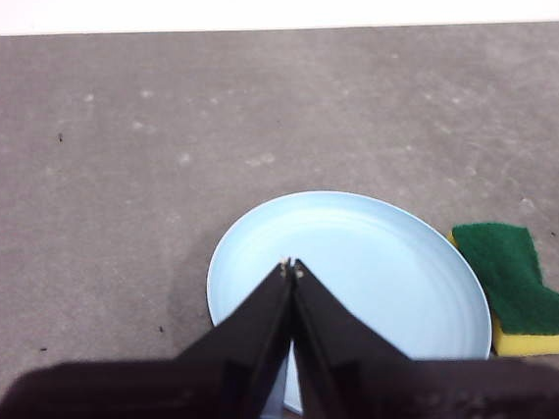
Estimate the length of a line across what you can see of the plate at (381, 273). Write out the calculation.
True size ≈ 20.2 cm
Opposite edges: (216, 247), (482, 292)
Size in pixels = √((482 - 216)² + (292 - 247)²) = 270 px
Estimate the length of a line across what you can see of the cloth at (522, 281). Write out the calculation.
True size ≈ 10.4 cm
Opposite edges: (499, 223), (552, 354)
Size in pixels = √((552 - 499)² + (354 - 223)²) = 141 px
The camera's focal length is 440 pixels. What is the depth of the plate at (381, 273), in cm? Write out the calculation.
Depth = focal length × true size / size in pixels = 440 × 20.2 / 270 = 32.9 cm
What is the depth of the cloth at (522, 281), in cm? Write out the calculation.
Depth = focal length × true size / size in pixels = 440 × 10.4 / 141 = 32.5 cm
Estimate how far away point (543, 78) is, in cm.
72.4
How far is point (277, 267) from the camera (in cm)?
12.2
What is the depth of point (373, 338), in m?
0.086
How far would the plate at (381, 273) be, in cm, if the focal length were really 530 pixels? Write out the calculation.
Depth = focal length × true size / size in pixels = 530 × 20.2 / 270 = 39.7 cm
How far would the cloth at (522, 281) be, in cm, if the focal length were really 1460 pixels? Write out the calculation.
Depth = focal length × true size / size in pixels = 1460 × 10.4 / 141 = 107.7 cm
